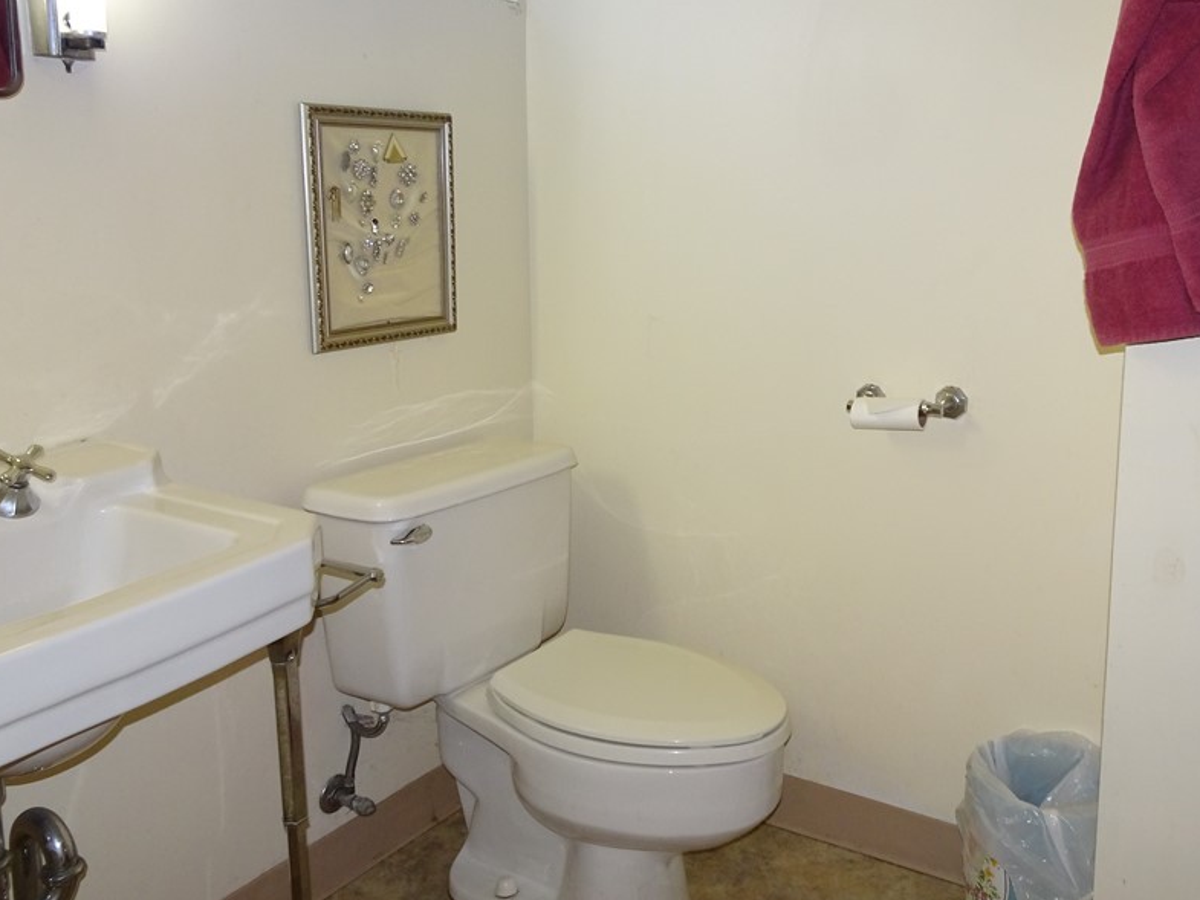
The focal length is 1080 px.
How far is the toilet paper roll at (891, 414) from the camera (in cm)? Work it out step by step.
Edges: (848, 414), (921, 416)
Real size ≈ 11.6 cm
Apparent size = √((921 − 848)² + (416 − 414)²) = 73 px
Distance from the camera = focal length × real size ÷ apparent size = 1080 × 11.6 ÷ 73 = 171.6 cm
